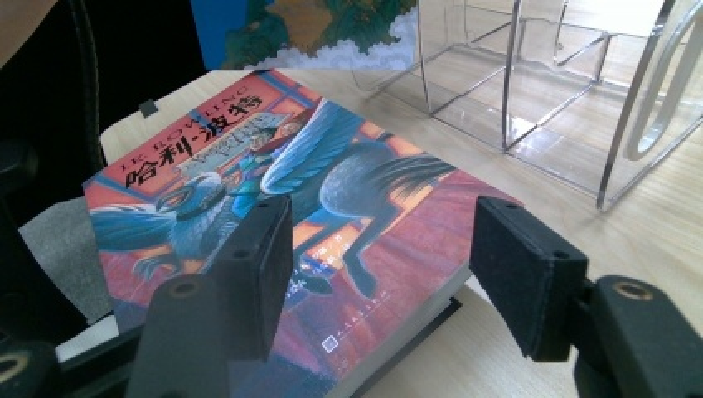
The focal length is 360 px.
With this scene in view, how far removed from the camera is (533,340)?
0.07 meters

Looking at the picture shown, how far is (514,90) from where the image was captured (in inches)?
12.80

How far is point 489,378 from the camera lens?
0.18 metres

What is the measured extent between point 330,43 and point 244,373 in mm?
245

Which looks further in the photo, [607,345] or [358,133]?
[358,133]

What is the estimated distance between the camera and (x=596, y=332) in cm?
6.3

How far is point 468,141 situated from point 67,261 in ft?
5.51

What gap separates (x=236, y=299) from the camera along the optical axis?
69mm

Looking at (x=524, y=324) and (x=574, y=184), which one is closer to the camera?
(x=524, y=324)

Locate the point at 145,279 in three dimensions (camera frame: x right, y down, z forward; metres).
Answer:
(-0.106, 0.041, 0.184)

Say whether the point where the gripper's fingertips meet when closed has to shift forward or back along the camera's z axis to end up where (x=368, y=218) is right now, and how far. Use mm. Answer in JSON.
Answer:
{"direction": "forward", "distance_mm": 59}

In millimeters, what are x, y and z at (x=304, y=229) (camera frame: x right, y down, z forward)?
(-22, 15, 178)

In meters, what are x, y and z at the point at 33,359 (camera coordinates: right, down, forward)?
(-0.047, 0.024, 0.053)

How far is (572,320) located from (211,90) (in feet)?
1.67

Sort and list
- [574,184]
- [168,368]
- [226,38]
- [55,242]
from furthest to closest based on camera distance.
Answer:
[55,242] → [226,38] → [574,184] → [168,368]

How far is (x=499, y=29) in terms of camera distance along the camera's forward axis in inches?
15.96

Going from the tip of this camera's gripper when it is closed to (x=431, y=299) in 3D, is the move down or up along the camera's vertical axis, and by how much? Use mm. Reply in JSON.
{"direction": "down", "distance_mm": 31}

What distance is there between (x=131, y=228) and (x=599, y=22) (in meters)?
0.46

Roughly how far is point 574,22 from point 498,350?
1.209ft

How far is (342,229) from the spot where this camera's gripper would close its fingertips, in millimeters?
60

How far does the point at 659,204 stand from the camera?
217 mm

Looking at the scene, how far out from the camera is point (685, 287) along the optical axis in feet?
0.60

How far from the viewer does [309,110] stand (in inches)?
9.64

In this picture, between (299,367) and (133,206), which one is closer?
(299,367)

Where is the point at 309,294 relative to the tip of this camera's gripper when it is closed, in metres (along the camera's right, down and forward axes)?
(-0.026, 0.032, 0.040)

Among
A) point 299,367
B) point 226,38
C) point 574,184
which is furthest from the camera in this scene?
point 226,38

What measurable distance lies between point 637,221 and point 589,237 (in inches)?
1.19
